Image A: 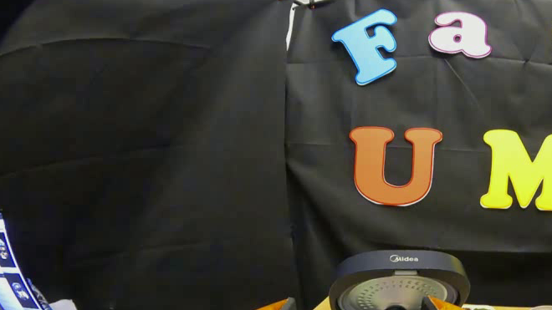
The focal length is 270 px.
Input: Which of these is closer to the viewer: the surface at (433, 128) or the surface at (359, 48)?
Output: surface at (433, 128)
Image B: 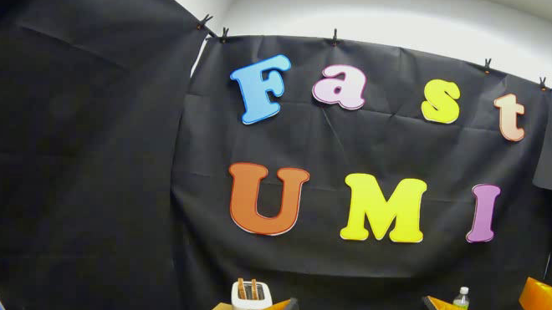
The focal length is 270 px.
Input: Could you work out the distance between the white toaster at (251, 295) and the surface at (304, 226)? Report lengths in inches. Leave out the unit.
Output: 14.7
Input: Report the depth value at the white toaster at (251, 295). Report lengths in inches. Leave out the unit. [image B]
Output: 28.0
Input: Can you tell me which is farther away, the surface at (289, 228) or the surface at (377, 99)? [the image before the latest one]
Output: surface at (289, 228)
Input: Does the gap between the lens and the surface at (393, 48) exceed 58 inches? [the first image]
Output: No.
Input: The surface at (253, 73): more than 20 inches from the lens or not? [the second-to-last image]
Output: Yes.
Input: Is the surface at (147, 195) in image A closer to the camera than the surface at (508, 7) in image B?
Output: Yes.
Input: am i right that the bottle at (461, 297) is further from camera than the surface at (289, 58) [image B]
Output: No.
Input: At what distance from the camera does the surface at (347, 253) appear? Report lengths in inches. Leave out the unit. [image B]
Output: 35.9
